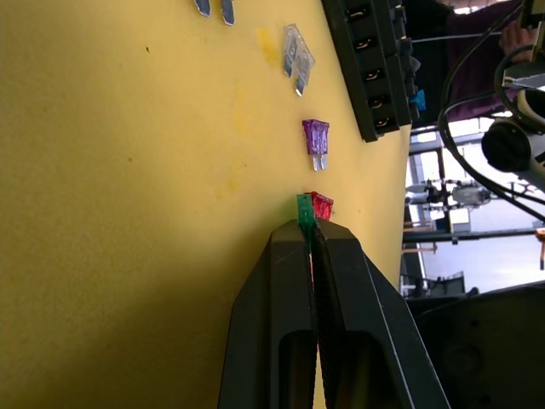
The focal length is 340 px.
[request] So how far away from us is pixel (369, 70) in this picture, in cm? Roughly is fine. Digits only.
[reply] 18
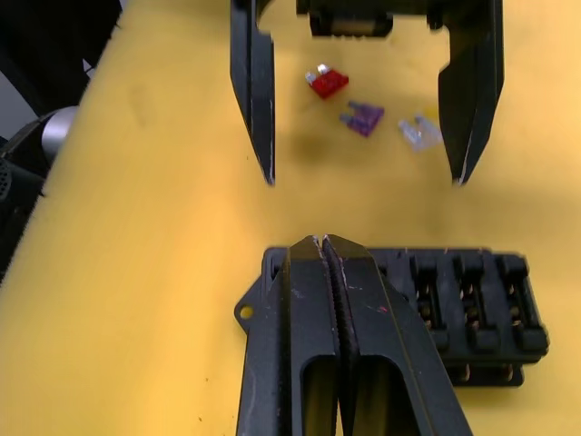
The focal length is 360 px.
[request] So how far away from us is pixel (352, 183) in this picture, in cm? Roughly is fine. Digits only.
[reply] 17
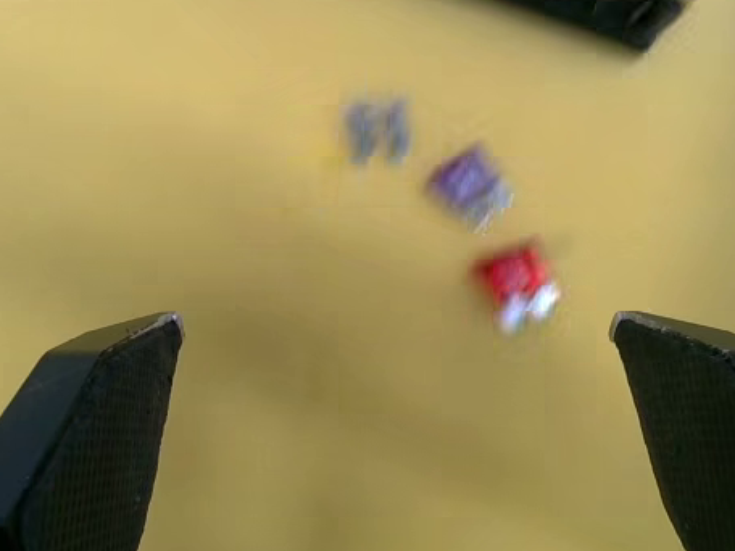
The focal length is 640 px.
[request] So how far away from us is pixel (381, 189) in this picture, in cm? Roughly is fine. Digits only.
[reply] 17
